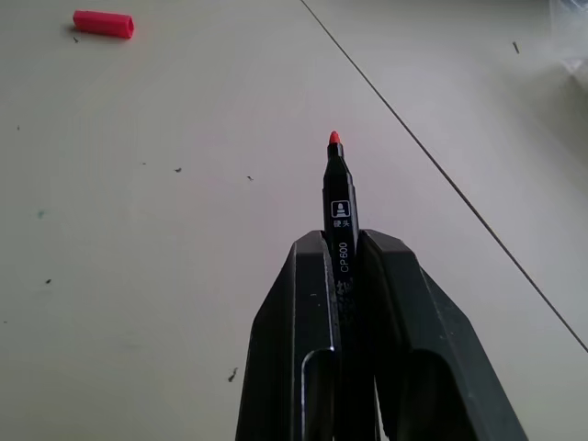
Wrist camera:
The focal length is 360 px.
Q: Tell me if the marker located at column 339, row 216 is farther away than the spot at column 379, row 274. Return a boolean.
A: True
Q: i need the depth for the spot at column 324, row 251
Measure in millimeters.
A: ~77 mm.
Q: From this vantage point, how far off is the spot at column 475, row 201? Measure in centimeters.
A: ~21.5 cm.
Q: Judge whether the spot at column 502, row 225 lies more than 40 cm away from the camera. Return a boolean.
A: False
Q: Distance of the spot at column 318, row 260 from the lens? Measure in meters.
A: ~0.073 m.
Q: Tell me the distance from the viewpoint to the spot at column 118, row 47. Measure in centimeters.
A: ~23.8 cm.
